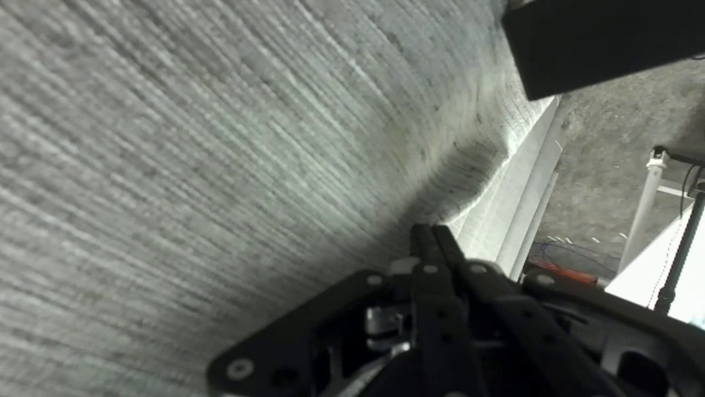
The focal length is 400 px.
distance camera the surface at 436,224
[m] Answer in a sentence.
The depth is 0.174 metres.

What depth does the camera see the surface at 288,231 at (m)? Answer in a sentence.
The surface at 288,231 sits about 0.120 metres away.

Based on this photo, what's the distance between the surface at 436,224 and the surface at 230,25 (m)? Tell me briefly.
0.114 metres

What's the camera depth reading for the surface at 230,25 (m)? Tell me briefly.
Approximately 0.093 metres.

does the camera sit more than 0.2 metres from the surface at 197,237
Nope.

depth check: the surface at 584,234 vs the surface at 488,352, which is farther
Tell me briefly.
The surface at 584,234.

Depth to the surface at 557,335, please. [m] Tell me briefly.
Around 0.090 metres.

